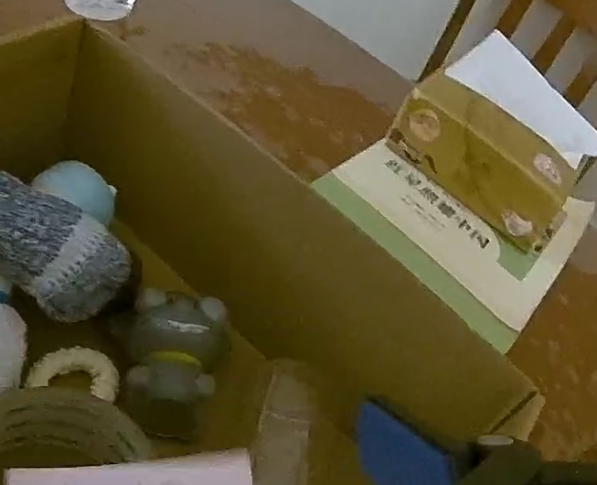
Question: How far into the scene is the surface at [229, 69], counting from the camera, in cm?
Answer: 52.4 centimeters.

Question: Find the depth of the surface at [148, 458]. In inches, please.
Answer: 9.7 inches.

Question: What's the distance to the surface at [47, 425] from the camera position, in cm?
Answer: 25.1 centimeters.

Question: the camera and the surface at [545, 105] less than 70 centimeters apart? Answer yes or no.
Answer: Yes.

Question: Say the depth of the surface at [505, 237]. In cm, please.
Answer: 46.1 centimeters.

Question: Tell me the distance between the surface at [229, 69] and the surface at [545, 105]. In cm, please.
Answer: 24.6 centimeters.

